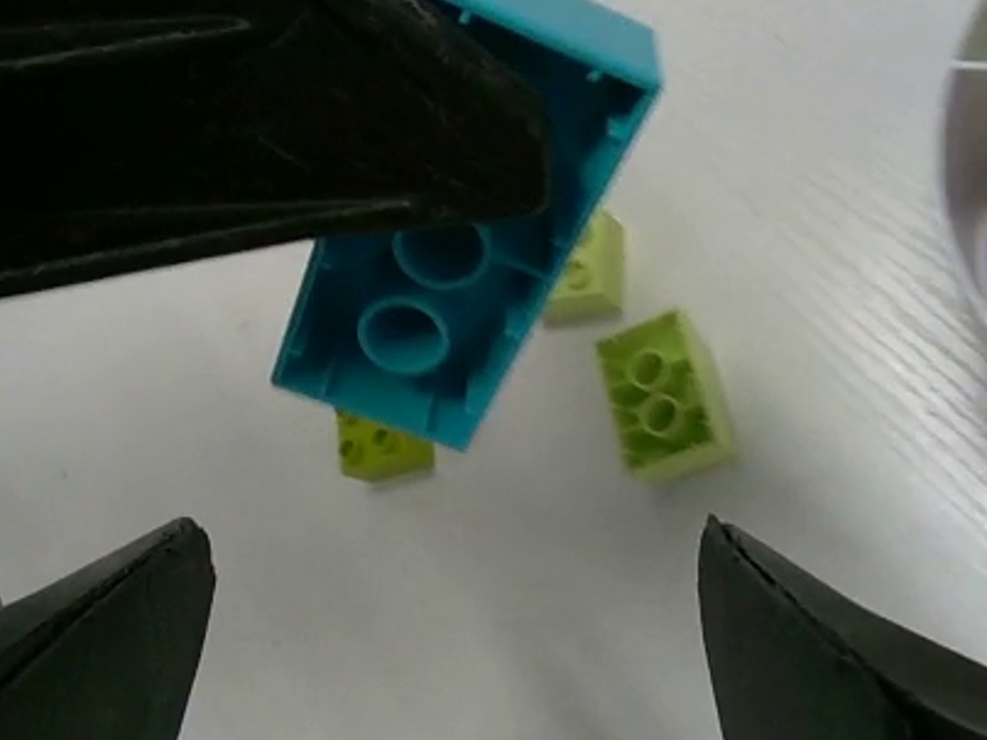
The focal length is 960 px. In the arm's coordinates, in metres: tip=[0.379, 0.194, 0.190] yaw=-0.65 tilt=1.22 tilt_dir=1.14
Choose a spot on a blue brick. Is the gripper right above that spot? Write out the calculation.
Blue brick: at (410, 324)
Spot straight below the gripper: (758, 626)
Error right in the picture: about 0.003 m
Error up in the picture: about 0.029 m
Picture right, in the arm's axes = (cos(yaw), sin(yaw)) = (cos(-0.65), sin(-0.65)) = (0.796, -0.605)
Picture up, in the arm's axes = (-sin(yaw), cos(yaw)) = (0.605, 0.796)
Move = error right * picture right + error up * picture up = 0.003 * (0.796, -0.605) + 0.029 * (0.605, 0.796) = (0.020, 0.021) m
New position = tip + move = (0.379, 0.194) + (0.020, 0.021) = (0.399, 0.215) m
Length of the move = sqrt(0.020^2 + 0.021^2) = 0.029 m
Lined up (within 0.02 m)? 0.029 >= 0.02, so no
